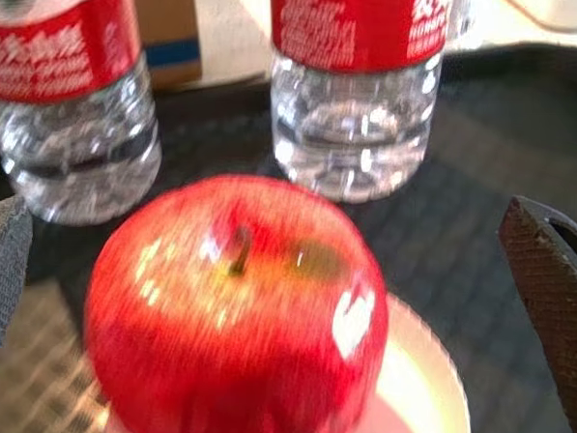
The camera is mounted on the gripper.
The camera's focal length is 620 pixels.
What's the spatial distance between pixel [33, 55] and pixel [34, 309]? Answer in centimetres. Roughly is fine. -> Around 9 centimetres, point to point.
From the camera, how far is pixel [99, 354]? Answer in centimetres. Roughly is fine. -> Its depth is about 15 centimetres.
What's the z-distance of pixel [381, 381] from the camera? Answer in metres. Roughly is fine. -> Approximately 0.19 metres.
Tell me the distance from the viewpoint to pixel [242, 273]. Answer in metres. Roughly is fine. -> 0.14 metres, roughly.
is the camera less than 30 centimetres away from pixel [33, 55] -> yep
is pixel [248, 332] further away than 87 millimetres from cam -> yep
